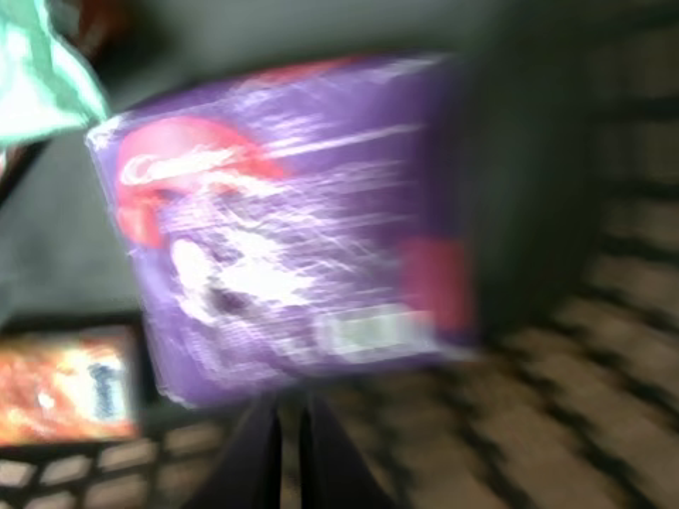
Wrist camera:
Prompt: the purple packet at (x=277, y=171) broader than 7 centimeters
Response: yes

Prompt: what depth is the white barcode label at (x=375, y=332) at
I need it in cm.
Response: 18.2 centimeters

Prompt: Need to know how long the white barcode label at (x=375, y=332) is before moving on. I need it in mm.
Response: 41 millimeters

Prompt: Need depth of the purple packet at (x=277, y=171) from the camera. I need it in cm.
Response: 16.2 centimeters

